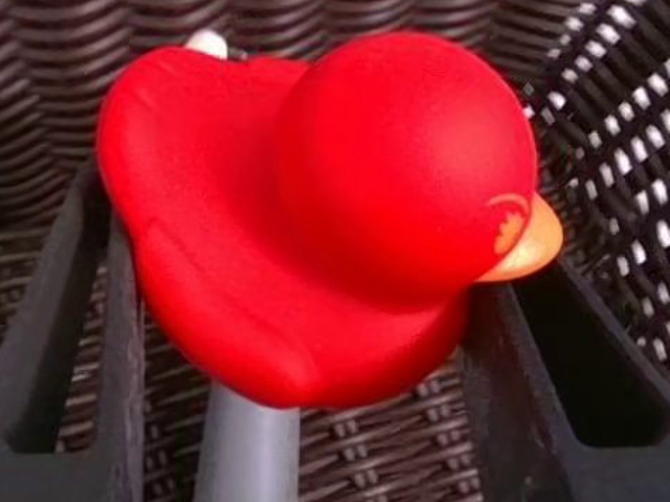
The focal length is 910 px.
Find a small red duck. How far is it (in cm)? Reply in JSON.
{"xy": [323, 184], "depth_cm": 8.9}
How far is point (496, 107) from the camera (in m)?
0.089
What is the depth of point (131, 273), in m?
0.101
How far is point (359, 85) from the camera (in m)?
0.089
